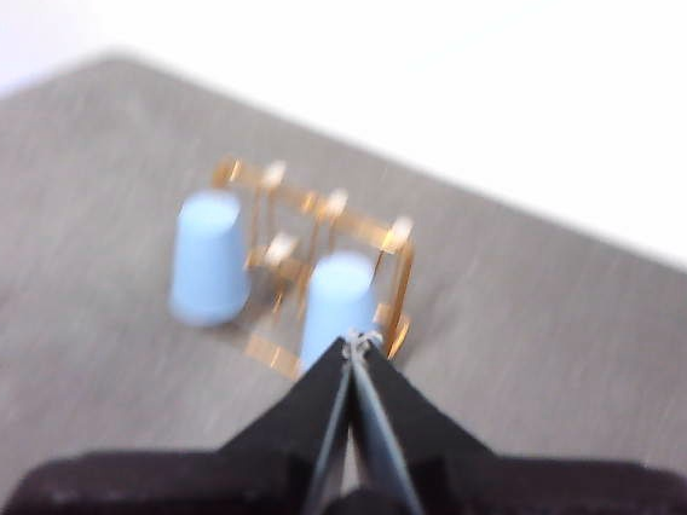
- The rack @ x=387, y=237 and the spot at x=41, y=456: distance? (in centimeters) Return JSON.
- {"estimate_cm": 36.6}
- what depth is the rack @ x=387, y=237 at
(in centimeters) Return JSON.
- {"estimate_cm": 51.1}
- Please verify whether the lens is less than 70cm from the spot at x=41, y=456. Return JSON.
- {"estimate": true}
